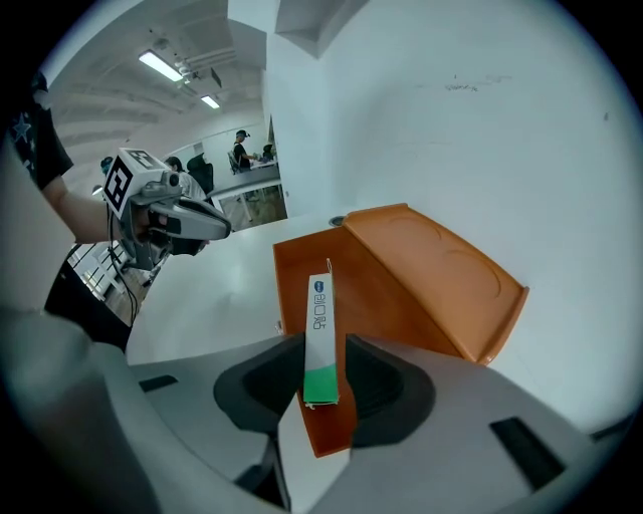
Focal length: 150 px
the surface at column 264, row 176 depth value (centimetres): 133.3
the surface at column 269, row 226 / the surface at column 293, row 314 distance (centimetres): 31.7
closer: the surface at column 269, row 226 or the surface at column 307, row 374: surface at column 307, row 374
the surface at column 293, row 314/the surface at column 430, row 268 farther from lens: surface at column 293, row 314
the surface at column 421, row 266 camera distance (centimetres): 18.1
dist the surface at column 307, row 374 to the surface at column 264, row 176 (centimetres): 161.6
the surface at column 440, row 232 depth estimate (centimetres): 22.6
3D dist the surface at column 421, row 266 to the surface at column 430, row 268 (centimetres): 1.2
